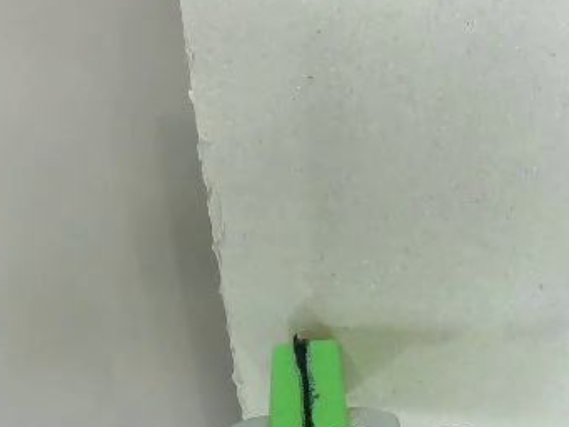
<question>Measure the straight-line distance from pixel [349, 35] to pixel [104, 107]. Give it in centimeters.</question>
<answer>Close to 12.2cm.</answer>
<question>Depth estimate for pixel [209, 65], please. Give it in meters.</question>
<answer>0.138m from the camera.</answer>
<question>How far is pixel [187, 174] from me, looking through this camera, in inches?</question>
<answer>It's 8.9in away.</answer>
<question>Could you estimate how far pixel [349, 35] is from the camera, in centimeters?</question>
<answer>Close to 12.8cm.</answer>
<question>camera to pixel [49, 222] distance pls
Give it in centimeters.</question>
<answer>Depth: 23.6cm.</answer>
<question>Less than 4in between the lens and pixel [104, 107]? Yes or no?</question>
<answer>No</answer>
